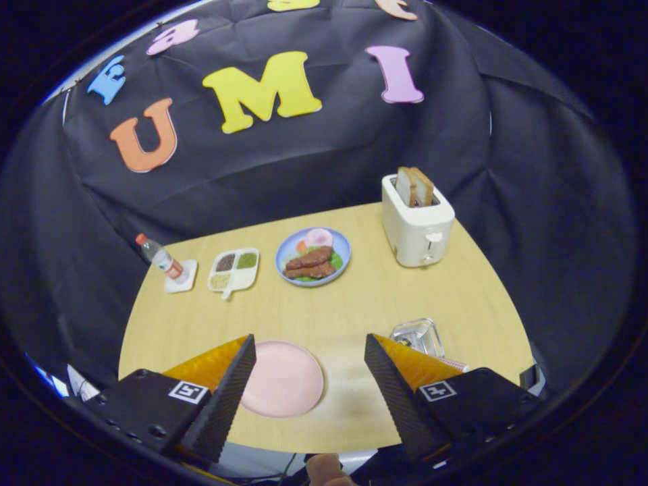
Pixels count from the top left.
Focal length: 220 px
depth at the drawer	not visible
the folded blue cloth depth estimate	no folded blue cloth in this image
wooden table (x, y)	(350, 304)
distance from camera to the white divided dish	22.3 inches
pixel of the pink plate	(283, 378)
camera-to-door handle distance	door handle not found
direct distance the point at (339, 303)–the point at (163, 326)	20.5 inches
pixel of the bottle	(160, 258)
